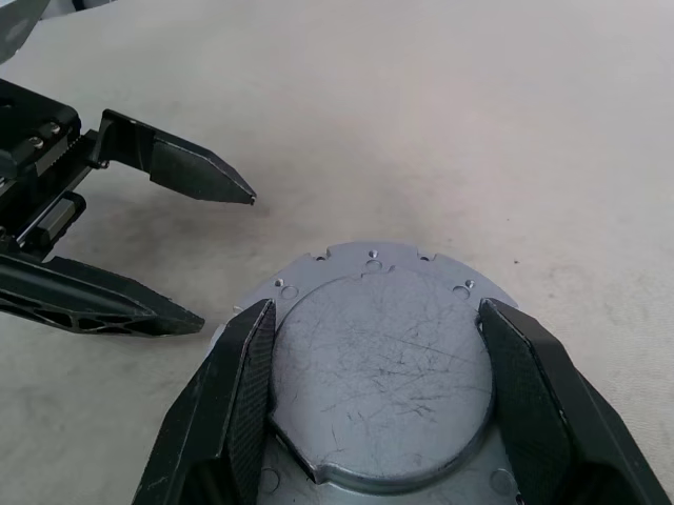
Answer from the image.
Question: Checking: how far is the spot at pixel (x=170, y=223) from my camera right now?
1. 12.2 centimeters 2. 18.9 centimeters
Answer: 2.

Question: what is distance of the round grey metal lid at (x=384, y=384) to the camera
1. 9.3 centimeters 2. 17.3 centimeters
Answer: 1.

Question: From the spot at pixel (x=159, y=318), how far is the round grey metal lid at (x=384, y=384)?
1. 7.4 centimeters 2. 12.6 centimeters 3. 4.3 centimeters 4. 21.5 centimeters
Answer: 1.

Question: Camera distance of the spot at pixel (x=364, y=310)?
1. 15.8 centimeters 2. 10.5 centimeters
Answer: 2.

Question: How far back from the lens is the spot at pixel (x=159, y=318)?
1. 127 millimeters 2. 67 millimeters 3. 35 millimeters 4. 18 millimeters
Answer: 1.

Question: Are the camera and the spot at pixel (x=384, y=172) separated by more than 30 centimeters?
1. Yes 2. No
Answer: 2.

